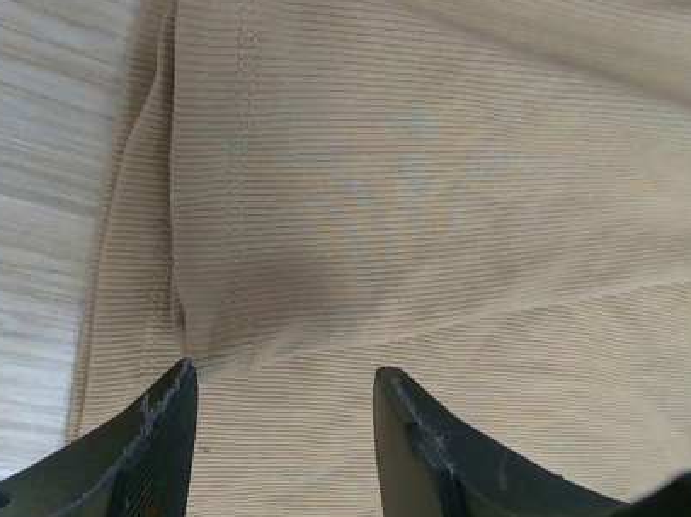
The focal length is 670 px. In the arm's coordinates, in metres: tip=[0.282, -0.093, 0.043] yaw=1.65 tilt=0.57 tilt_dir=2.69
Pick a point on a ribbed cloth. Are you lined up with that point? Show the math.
Ribbed cloth: pixel (473, 136)
Going straight down, the gripper lands at: (252, 317)
Offset right in the picture ≈ 0.061 m
Offset up in the picture ≈ 0.045 m
Picture right, in the arm's axes = (cos(yaw), sin(yaw)) = (cos(1.65), sin(1.65)) = (-0.079, 0.997)
Picture up, in the arm's axes = (-sin(yaw), cos(yaw)) = (-0.997, -0.079)
Move = offset right · picture right + offset up · picture up = 0.061 · (-0.079, 0.997) + 0.045 · (-0.997, -0.079) = (-0.050, 0.057) m
Goal = tip + move = (0.282, -0.093) + (-0.050, 0.057) = (0.232, -0.036) m
Length of the move = √((-0.050)² + 0.057²) = 0.076 m
Lined up (within 0.02 m)? 0.076 ≥ 0.02, so no
